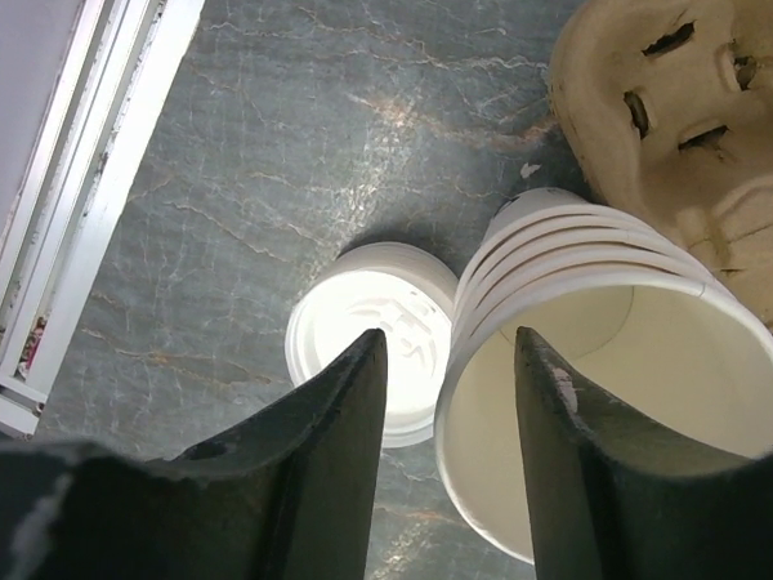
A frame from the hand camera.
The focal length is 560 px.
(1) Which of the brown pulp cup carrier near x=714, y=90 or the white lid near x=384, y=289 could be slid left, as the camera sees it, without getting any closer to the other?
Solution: The white lid.
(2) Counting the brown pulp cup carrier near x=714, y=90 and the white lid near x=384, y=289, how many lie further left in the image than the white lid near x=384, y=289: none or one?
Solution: None.
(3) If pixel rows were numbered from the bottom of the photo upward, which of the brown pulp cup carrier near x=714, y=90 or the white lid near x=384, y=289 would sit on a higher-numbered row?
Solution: The brown pulp cup carrier.
